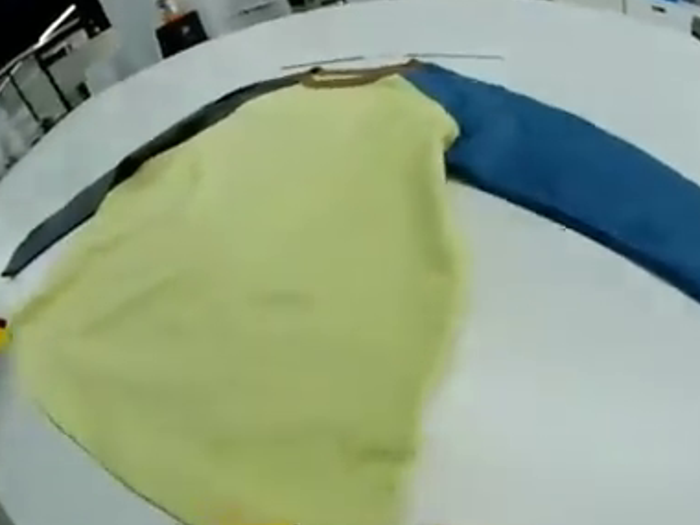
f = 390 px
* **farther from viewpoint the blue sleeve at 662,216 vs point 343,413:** The blue sleeve at 662,216.
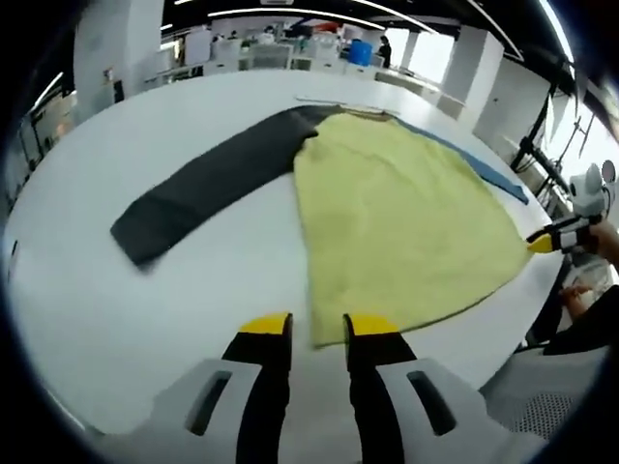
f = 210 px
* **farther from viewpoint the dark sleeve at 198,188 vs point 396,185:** Point 396,185.
